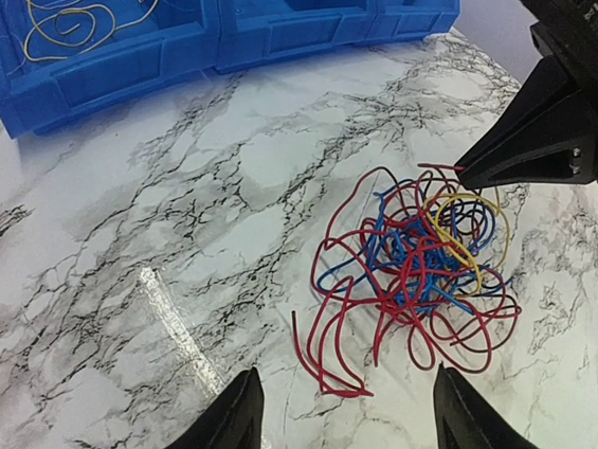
<question>Would the marble located at (163, 221) get closer to the centre if the camera's view shifted right?</question>
<answer>no</answer>
<question>If this photo were flipped vertically, which side would the marble located at (163, 221) be on, left or right?</question>
<answer>left</answer>
